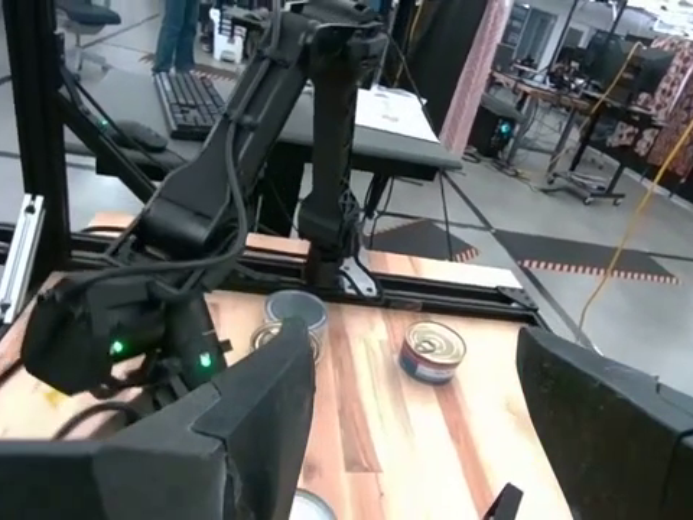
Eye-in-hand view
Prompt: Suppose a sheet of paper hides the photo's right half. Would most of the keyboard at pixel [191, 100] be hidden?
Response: No

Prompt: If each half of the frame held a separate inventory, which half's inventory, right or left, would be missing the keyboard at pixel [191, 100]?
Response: Right

